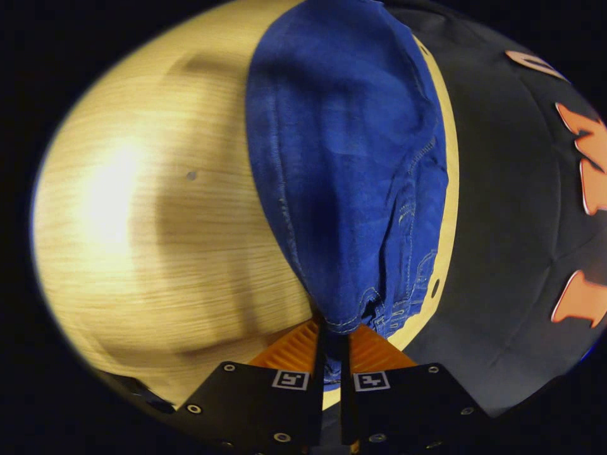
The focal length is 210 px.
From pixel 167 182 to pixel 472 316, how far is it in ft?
2.276

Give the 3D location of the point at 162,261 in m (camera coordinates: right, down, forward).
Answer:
(-0.062, 0.016, 0.072)

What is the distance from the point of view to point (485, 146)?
0.347 m

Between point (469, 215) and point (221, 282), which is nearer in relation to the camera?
point (221, 282)

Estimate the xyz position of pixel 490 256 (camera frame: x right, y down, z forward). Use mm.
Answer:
(491, 86, 359)

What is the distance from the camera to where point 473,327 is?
1.196 feet

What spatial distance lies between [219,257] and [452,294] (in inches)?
24.77

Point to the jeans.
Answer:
(347,170)

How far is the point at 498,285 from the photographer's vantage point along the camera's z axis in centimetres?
32.8

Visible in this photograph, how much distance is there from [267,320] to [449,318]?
62.0cm

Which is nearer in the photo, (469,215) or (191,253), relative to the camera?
(191,253)

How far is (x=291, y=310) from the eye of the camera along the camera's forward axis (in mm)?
120

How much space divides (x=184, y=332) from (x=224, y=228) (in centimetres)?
6.6

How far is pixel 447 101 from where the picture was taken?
0.371m

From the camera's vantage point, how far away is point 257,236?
0.101m

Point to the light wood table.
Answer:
(145,214)

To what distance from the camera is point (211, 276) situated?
8.8 cm

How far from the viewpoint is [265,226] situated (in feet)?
0.340
